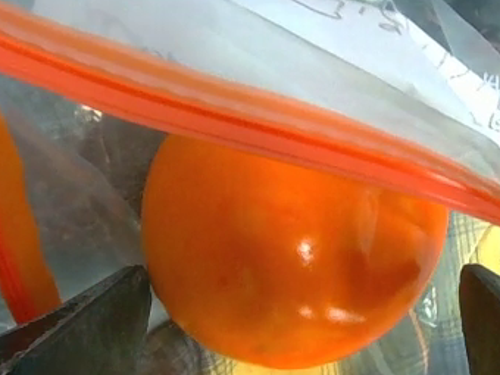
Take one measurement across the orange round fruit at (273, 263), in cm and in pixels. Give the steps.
Actual span ≈ 6.7 cm
Edges: (141, 229), (415, 300)
Span in the image = √((415 − 141)² + (300 − 229)²) = 283 px
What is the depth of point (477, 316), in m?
0.133
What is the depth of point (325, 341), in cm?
13.0
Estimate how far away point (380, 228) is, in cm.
12.8
